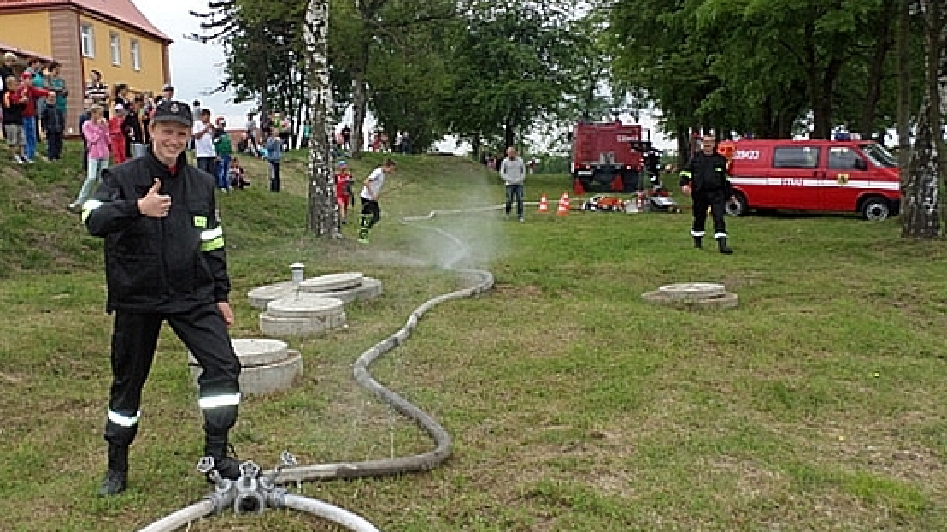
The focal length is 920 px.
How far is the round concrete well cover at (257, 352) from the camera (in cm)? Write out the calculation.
Edge pixels: (234, 352), (290, 348)
Actual span: about 39.5 cm
Apparent span = sqrt((290 - 234)^2 + (352 - 348)^2) = 56 px
Depth = focal length * actual span / apparent span = 920 * 39.5 / 56 = 648.9 cm
